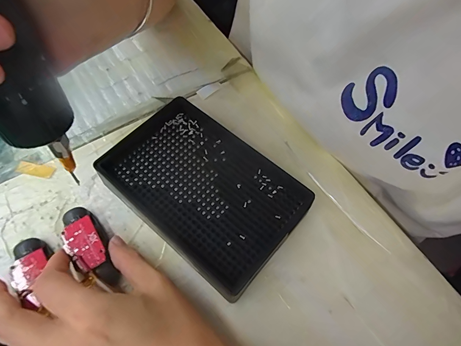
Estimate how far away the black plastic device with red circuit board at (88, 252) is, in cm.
21.6
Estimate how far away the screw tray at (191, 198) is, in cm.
23.6
